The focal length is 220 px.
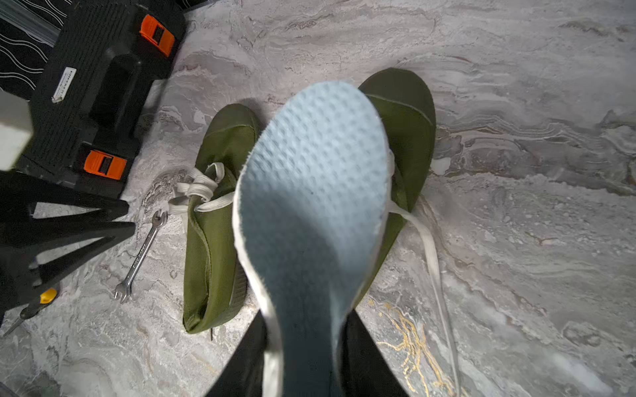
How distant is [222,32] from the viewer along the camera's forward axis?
15.26 inches

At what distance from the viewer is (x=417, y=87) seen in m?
0.21

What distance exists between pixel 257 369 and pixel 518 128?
0.28m

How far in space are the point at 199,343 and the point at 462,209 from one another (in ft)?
1.12

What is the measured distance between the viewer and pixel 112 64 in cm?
37.5

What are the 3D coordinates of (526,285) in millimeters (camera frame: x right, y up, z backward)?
(185, -72, -188)

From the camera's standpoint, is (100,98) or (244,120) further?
(100,98)

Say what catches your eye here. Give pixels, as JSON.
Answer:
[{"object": "light-blue insole", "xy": [316, 192]}]

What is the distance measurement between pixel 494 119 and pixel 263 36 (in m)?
0.33

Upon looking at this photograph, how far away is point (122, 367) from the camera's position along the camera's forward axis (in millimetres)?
326

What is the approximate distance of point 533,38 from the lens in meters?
0.23

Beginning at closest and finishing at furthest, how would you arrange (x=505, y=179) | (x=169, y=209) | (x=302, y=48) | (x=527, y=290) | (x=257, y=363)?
(x=257, y=363) → (x=527, y=290) → (x=505, y=179) → (x=302, y=48) → (x=169, y=209)

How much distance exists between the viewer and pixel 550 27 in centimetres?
22.2

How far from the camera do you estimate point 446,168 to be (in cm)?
22.7

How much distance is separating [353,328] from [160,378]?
0.36 meters

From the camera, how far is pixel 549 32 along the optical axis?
221 millimetres

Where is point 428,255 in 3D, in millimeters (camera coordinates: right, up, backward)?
(114, -54, -210)

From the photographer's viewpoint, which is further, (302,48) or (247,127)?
(302,48)
